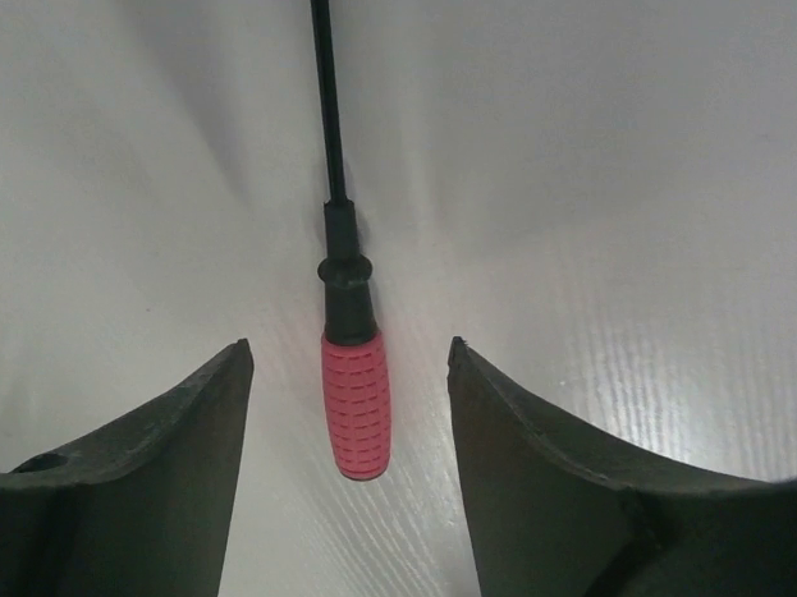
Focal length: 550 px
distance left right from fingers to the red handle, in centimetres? 0.2 to the right
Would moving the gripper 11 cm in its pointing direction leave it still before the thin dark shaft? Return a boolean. false
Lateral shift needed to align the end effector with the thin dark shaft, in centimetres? 0.5 to the left
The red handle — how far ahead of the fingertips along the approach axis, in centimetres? 1.1
